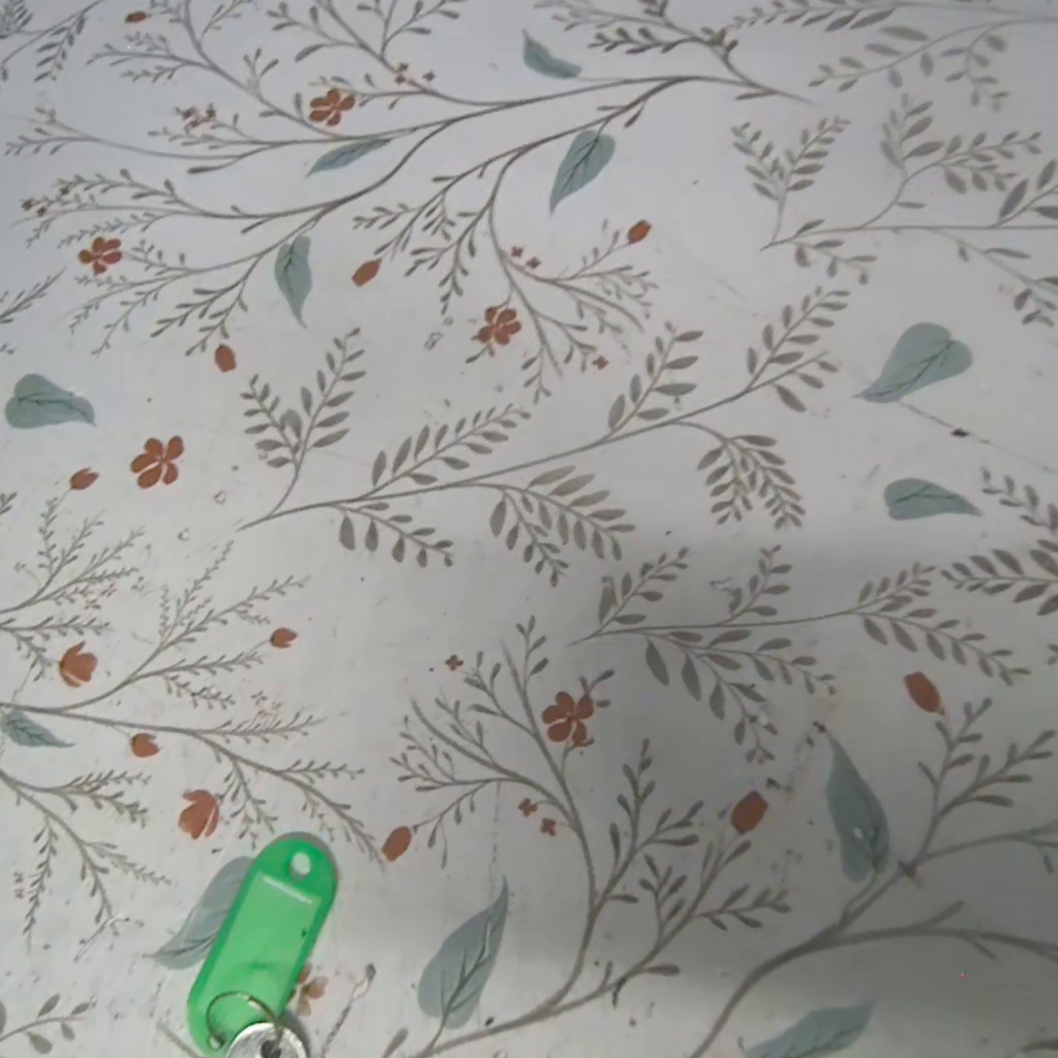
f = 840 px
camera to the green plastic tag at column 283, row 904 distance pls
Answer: The green plastic tag at column 283, row 904 sits about 20.2 cm away.
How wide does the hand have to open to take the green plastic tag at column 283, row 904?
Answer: Close to 2.2 cm.
